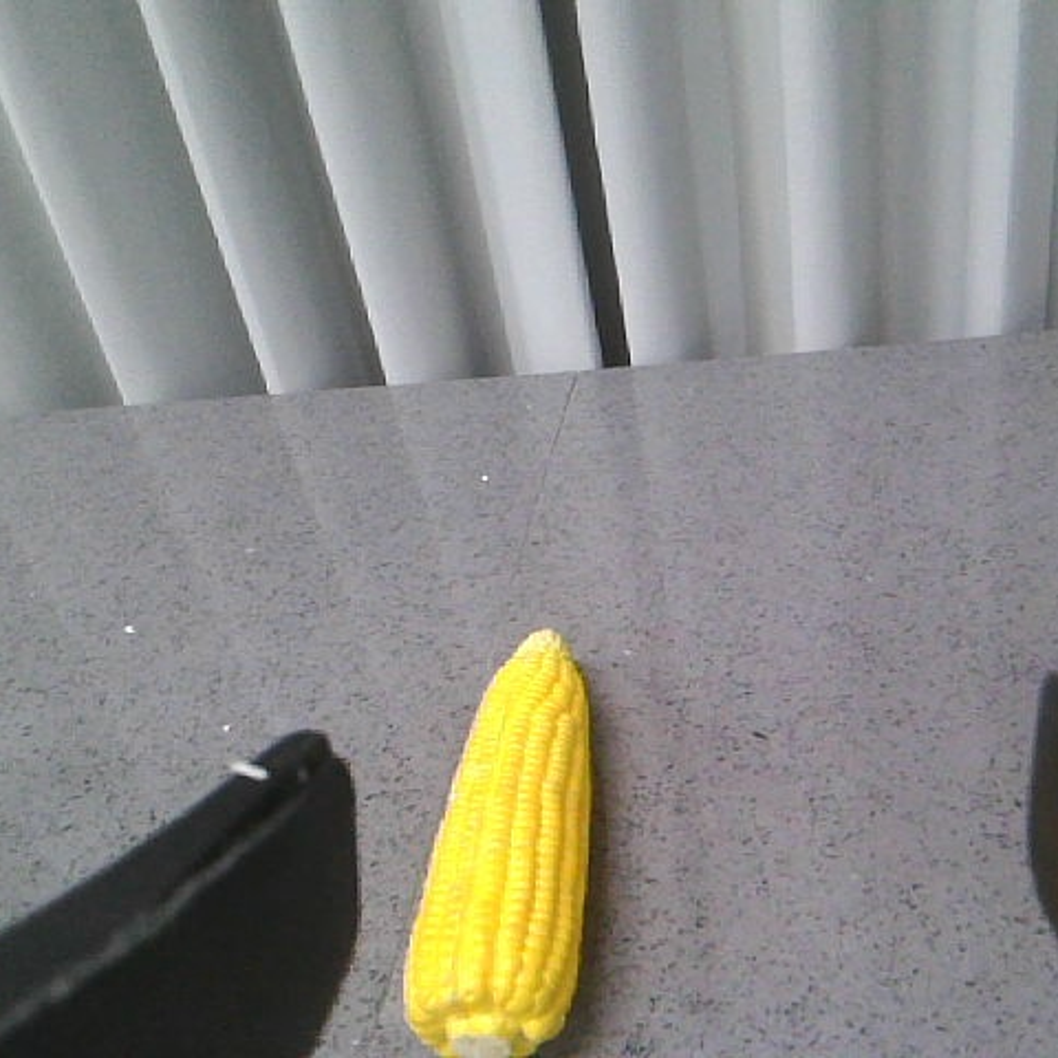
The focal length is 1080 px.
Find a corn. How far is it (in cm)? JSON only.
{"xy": [497, 935], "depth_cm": 31.7}
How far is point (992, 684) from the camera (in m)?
0.45
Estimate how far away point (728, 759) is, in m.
0.43
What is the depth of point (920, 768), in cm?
41.2
